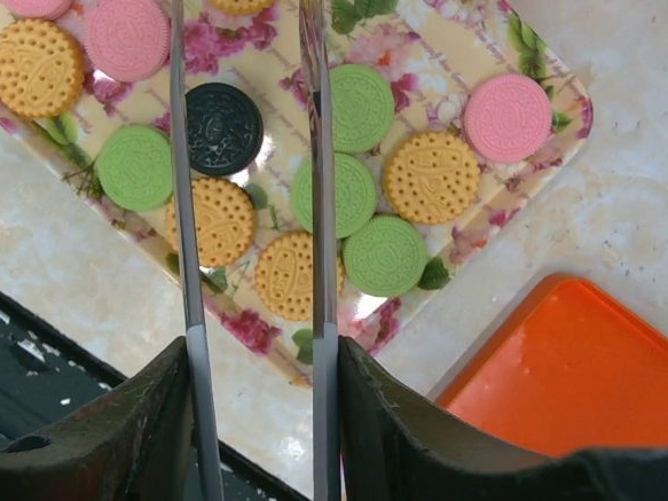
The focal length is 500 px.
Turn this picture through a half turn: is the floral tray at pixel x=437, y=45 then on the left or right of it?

left

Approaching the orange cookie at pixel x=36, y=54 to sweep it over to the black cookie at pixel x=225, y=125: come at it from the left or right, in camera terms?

left

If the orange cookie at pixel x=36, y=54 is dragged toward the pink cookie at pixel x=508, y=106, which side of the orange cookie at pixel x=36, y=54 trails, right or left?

left

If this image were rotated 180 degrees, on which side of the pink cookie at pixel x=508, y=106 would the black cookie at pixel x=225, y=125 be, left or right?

right

